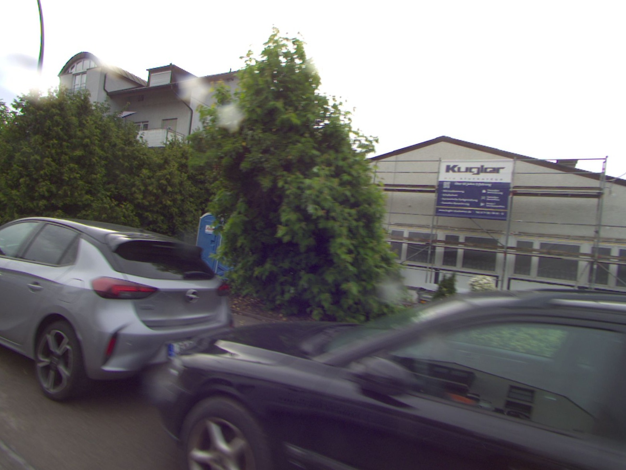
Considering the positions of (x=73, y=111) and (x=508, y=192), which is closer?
(x=73, y=111)

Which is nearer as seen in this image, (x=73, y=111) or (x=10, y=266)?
(x=10, y=266)

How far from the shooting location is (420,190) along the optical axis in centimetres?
1530

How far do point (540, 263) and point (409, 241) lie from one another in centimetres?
454

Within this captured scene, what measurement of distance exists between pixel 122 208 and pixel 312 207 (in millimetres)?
9797

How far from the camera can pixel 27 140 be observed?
1108 centimetres

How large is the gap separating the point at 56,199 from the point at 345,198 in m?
9.38

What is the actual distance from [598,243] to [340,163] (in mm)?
10366

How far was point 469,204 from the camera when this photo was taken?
13948 mm

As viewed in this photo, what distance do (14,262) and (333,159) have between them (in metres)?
4.54

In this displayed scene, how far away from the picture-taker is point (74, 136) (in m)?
11.8

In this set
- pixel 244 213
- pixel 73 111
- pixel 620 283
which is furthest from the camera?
pixel 620 283

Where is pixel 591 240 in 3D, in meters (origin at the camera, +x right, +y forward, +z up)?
(8.61, 12.11, -0.16)

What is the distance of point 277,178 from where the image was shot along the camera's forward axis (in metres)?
6.40

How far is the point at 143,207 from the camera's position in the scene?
535 inches

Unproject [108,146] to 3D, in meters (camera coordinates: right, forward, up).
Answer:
(-6.98, 13.15, 2.90)

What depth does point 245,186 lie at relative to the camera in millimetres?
6943

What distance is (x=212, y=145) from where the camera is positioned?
670 centimetres

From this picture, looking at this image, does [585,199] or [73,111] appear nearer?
[73,111]

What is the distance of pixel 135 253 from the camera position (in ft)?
11.3

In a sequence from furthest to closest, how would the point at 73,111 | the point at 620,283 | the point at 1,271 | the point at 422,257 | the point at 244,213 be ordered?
the point at 422,257
the point at 620,283
the point at 73,111
the point at 244,213
the point at 1,271

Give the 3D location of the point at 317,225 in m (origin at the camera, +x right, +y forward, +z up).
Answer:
(0.08, 6.36, 0.15)

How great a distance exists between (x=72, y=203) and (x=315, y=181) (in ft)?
30.0
